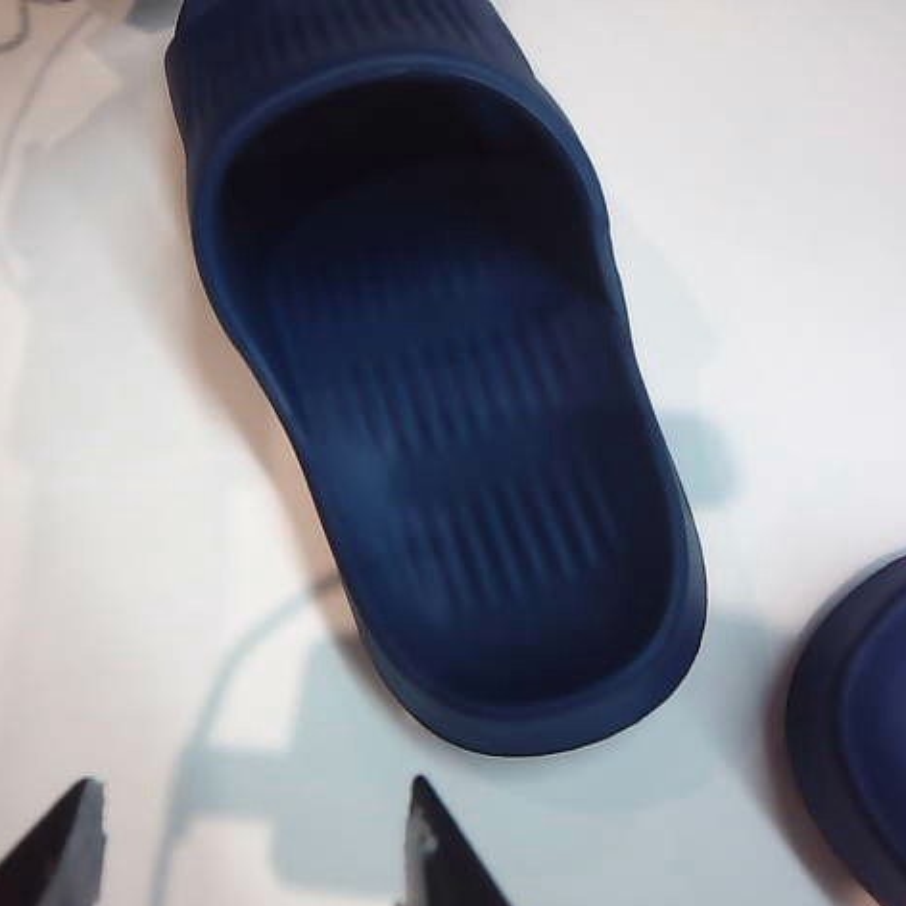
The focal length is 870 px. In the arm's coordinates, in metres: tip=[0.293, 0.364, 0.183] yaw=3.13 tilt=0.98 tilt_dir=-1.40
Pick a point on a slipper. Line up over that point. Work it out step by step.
Slipper: at (400, 219)
Going straight down, the gripper lands at: (449, 820)
Gap right in the image ≈ -0.005 m
Gap up in the image ≈ 0.159 m
Image right, in the arm's axes = (cos(yaw), sin(yaw)) = (cos(3.13), sin(3.13)) = (-1.000, 0.012)
Image up, in the arm's axes = (-sin(yaw), cos(yaw)) = (-0.012, -1.000)
Move = gap right × image right + gap up × image up = -0.005 × (-1.000, 0.012) + 0.159 × (-0.012, -1.000) = (0.003, -0.159) m
Target = tip + move = (0.293, 0.364) + (0.003, -0.159) = (0.296, 0.205) m
Distance to move = √(0.003² + (-0.159)²) = 0.159 m
Lined up already (within 0.02 m)? 0.159 ≥ 0.02, so no
